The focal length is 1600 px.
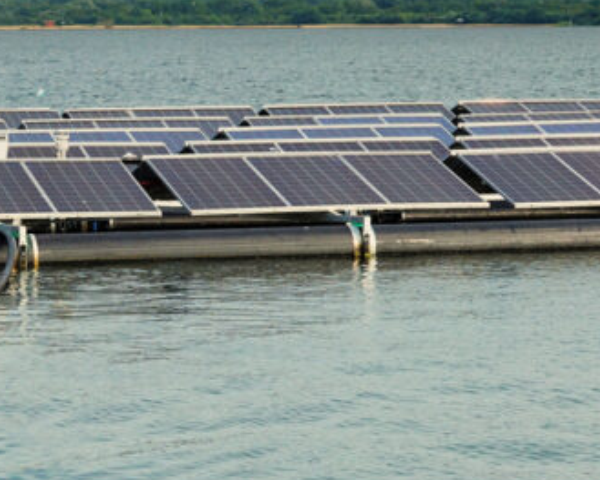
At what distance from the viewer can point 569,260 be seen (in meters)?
45.6

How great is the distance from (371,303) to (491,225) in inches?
367

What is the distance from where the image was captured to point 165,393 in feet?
94.1

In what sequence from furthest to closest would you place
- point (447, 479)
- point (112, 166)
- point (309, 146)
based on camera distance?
point (309, 146), point (112, 166), point (447, 479)

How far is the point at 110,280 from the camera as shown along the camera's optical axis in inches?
1628

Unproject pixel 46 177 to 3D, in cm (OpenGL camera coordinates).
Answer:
(-736, 181, -4622)

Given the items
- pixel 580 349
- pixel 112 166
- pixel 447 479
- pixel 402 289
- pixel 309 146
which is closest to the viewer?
pixel 447 479

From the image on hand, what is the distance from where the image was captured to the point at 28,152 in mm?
53293

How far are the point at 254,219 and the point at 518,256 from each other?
797 centimetres

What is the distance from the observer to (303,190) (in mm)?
47153

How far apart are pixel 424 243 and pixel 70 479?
23.5 metres

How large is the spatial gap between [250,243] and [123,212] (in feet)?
12.2

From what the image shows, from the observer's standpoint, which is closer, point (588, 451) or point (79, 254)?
point (588, 451)

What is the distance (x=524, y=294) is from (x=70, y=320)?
11450 millimetres

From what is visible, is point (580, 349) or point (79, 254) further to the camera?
point (79, 254)

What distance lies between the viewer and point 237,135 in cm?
6414

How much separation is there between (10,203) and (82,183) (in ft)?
8.34

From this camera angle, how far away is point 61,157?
48.7 metres

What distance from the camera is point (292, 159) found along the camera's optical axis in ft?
162

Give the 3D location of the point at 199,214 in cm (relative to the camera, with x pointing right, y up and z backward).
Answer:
(-286, 73, -4553)

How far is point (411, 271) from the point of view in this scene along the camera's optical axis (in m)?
43.4

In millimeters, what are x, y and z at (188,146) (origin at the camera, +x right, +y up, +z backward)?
(-3840, 3210, -55191)
